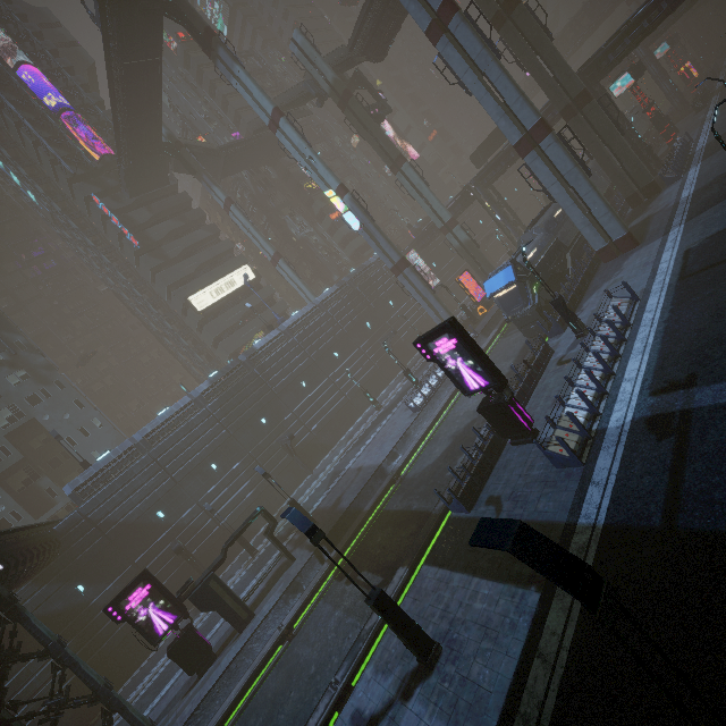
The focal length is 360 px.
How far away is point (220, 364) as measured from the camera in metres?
54.4

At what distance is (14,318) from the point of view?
62344 millimetres

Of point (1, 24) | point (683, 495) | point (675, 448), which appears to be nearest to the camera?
point (683, 495)

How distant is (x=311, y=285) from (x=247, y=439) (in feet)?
118

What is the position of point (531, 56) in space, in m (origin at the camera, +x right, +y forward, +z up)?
(13.31, 28.67, 24.24)

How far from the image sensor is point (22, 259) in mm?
63625

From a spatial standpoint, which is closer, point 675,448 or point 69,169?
point 675,448

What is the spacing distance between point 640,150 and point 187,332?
55839 millimetres

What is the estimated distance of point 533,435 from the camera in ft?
48.2

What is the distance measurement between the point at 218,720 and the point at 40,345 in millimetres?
73324

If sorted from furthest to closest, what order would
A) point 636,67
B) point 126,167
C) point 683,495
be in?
point 126,167 → point 636,67 → point 683,495

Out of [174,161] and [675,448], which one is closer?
[675,448]

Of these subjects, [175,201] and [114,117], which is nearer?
[114,117]

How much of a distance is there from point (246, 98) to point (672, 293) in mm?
38110

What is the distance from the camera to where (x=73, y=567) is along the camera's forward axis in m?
26.9

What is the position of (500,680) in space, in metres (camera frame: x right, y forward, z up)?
(3.16, 8.31, -7.26)

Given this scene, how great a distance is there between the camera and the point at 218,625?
22.6m

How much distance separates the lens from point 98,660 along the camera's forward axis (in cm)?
2602

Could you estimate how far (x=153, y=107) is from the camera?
132 feet

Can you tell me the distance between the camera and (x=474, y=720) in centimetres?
802

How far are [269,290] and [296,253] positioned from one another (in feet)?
40.9

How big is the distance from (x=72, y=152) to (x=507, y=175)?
69.8 metres

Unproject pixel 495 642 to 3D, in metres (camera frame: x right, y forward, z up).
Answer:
(3.32, 9.11, -7.02)
